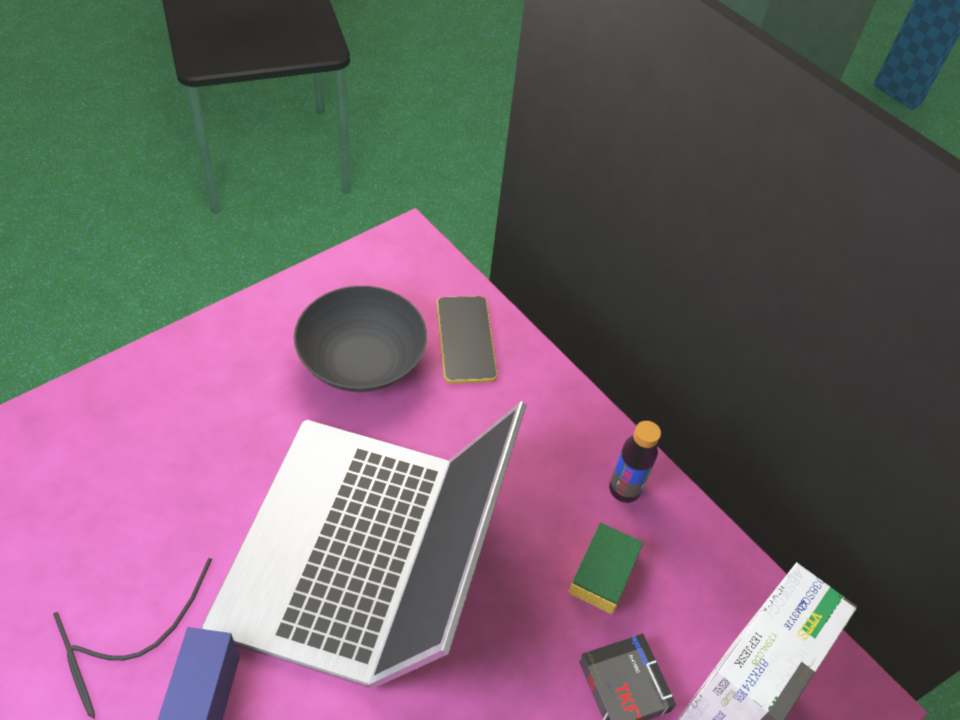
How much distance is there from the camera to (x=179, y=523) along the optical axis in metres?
1.14

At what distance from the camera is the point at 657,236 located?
137.1cm

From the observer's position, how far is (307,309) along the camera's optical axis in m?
1.29

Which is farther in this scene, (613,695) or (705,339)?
(705,339)

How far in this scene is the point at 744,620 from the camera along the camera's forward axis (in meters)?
1.12

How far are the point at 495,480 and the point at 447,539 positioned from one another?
0.10 meters

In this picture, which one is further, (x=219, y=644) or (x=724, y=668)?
(x=219, y=644)

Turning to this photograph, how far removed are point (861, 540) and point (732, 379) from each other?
28.9 centimetres

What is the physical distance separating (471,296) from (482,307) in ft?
0.09

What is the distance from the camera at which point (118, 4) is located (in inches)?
127.95

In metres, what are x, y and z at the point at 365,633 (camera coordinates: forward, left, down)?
(1.063, 0.131, 0.312)

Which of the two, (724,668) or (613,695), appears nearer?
(724,668)

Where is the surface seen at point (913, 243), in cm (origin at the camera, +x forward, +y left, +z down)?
(102.9, -47.9, -12.9)

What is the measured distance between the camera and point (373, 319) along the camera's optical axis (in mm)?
1341

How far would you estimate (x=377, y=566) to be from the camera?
1.11 metres

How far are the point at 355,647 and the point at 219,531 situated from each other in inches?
9.03

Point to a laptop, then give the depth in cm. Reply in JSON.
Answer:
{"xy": [363, 552], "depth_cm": 112.4}

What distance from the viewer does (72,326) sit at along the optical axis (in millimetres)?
2382

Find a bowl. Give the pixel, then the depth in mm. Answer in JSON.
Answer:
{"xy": [360, 338], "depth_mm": 1335}
